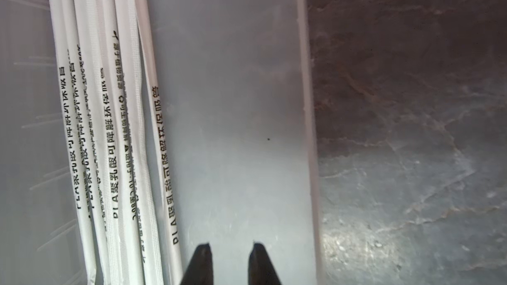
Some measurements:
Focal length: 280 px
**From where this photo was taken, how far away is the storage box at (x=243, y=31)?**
It's 159 millimetres away.

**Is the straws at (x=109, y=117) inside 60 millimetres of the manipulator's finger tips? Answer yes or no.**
No.

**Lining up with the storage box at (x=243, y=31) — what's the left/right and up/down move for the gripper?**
About 8 millimetres to the right and 51 millimetres up.

